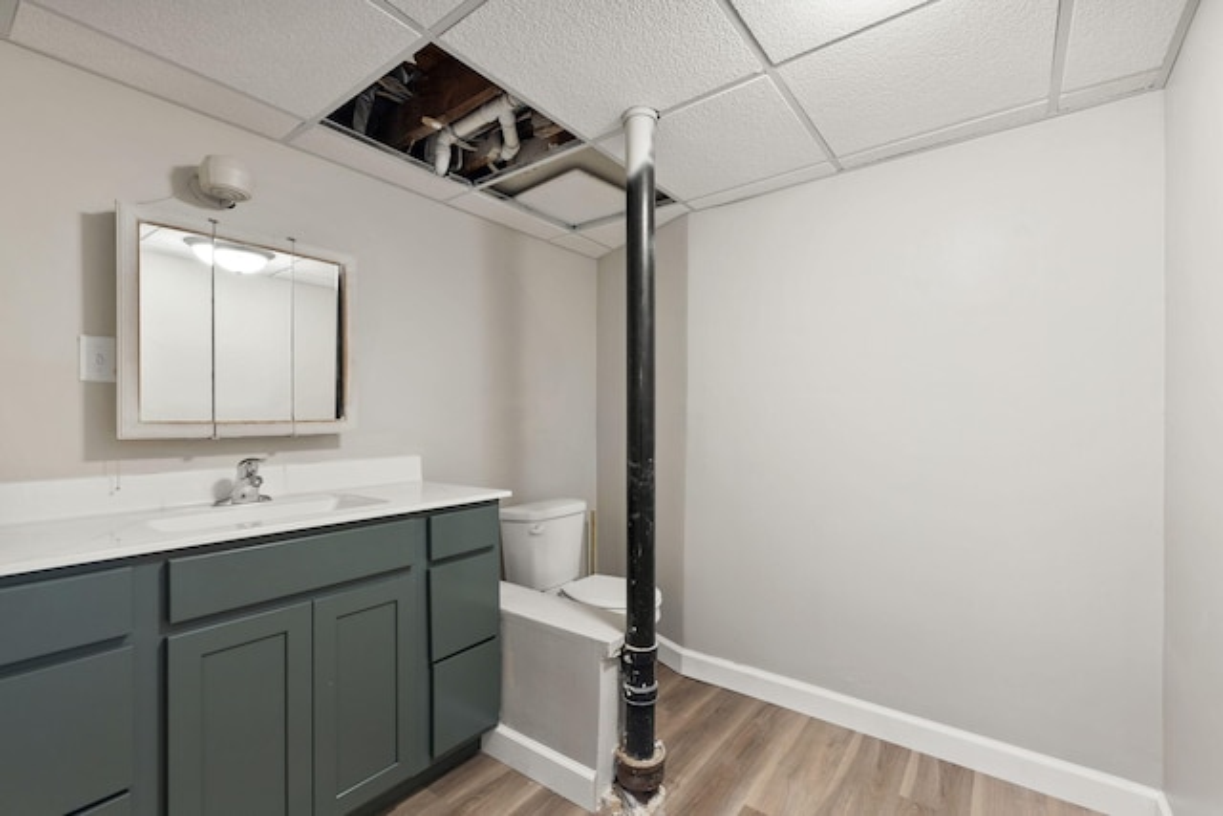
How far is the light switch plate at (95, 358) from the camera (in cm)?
152.0
